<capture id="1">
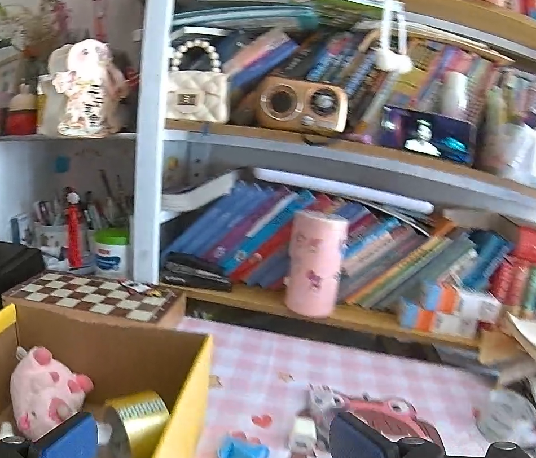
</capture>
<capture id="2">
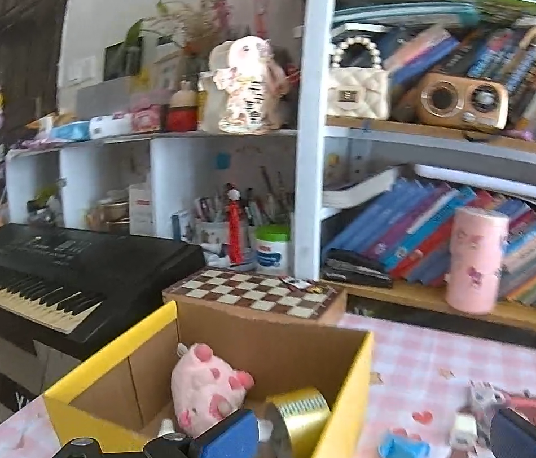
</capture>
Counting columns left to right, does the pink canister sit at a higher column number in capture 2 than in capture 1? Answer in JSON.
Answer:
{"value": "yes"}
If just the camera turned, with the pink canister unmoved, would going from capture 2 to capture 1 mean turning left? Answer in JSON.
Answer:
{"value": "no"}
